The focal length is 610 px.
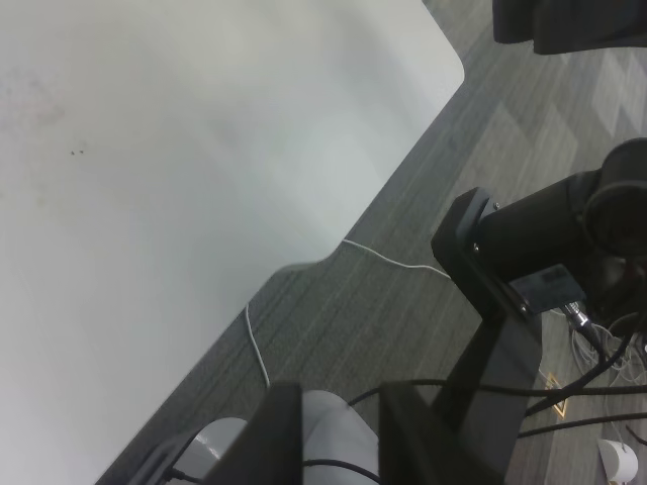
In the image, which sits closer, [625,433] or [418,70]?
[418,70]

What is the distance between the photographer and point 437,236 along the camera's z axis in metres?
0.510

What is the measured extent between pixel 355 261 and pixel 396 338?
19.7cm

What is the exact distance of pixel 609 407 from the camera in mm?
2013

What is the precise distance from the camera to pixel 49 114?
1.116 feet

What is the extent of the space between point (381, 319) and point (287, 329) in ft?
0.863

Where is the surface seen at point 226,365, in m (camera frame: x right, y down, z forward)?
(-0.176, 0.205, 1.063)

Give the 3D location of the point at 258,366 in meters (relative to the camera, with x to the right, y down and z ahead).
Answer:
(-0.127, 0.215, 1.104)

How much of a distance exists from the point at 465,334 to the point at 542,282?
108.4cm

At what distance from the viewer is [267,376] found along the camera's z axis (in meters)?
1.109

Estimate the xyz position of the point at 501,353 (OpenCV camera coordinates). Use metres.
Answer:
(0.134, 0.083, 0.478)

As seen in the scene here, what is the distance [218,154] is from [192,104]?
0.120ft

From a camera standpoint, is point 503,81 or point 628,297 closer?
point 628,297

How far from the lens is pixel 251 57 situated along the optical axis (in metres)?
0.458

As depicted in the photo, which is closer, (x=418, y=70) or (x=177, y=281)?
(x=177, y=281)

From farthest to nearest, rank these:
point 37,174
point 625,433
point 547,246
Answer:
point 625,433, point 547,246, point 37,174

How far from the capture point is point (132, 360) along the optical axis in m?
0.327

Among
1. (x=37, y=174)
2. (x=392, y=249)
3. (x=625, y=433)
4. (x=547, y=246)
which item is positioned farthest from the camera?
(x=625, y=433)

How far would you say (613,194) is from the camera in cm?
39.6

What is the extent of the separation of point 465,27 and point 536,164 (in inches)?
19.72

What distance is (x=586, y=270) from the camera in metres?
0.446

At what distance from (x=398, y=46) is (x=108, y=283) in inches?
15.27

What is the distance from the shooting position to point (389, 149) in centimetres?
53.0
